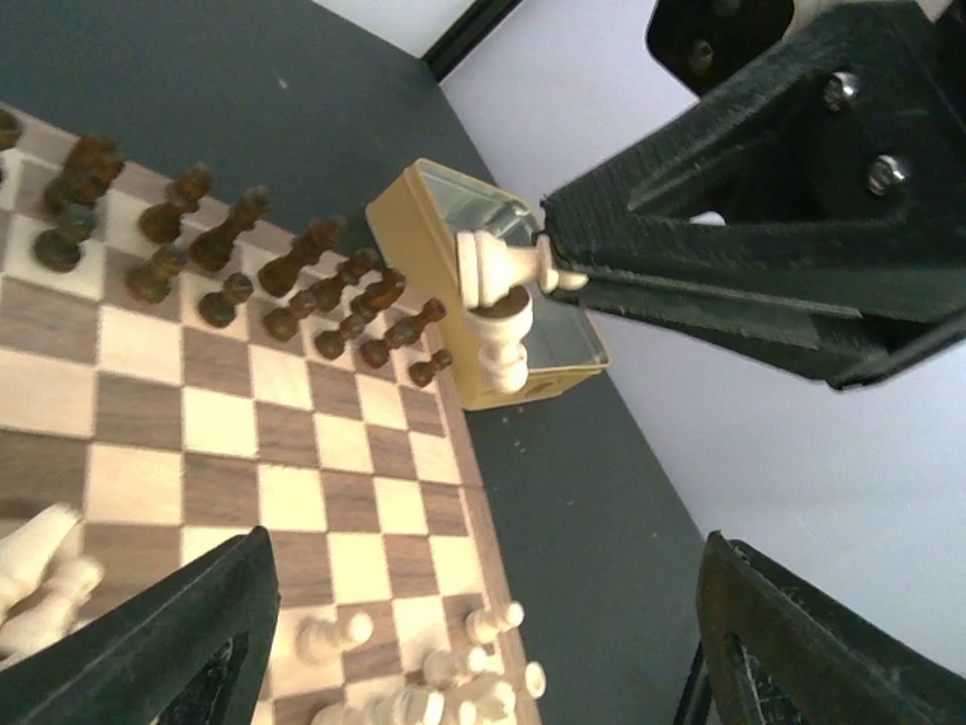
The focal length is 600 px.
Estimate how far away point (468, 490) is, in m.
0.337
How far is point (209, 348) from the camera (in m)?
0.252
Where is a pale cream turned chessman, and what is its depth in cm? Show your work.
Pixel: (485, 623)
Edges: (466, 631), (522, 617)
Apparent span = √((522 − 466)² + (631 − 617)²) = 58 px
True span ≈ 2.8 cm
Distance from the camera = focal length × true span ÷ apparent span = 600 × 2.8 ÷ 58 = 29.0 cm
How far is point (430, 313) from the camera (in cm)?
35.1
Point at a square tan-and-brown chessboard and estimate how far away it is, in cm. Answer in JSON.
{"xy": [183, 431], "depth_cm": 22.3}
